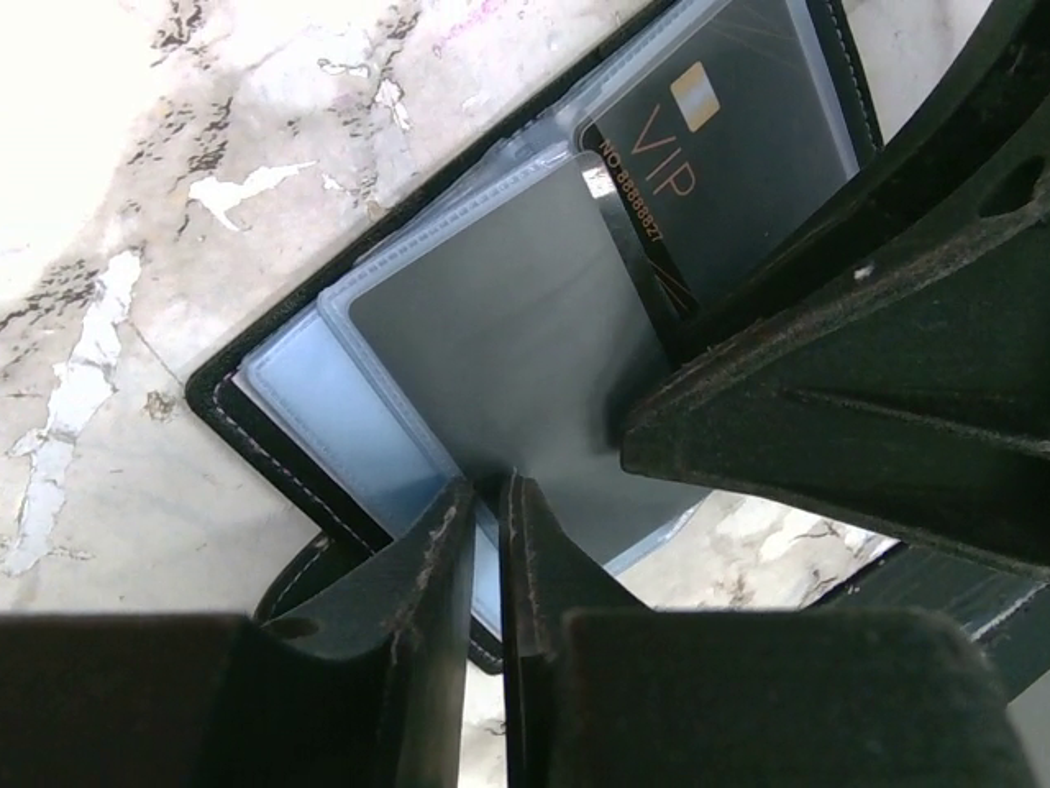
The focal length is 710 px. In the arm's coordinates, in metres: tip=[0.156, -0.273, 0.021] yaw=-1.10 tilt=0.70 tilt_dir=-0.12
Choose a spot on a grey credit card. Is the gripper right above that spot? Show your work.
Grey credit card: pixel (502, 327)
Where the gripper would land: (472, 473)
Gap right in the picture: about 0.003 m
Gap up in the picture: about 0.034 m
Picture right, in the arm's axes = (cos(yaw), sin(yaw)) = (cos(-1.10), sin(-1.10)) = (0.454, -0.891)
Picture up, in the arm's axes = (-sin(yaw), cos(yaw)) = (0.891, 0.454)
Move = gap right * picture right + gap up * picture up = 0.003 * (0.454, -0.891) + 0.034 * (0.891, 0.454) = (0.032, 0.013) m
Goal = tip + move = (0.156, -0.273) + (0.032, 0.013) = (0.188, -0.260) m
Distance to move = sqrt(0.032^2 + 0.013^2) = 0.035 m
Lined up (within 0.02 m)? 0.035 >= 0.02, so no
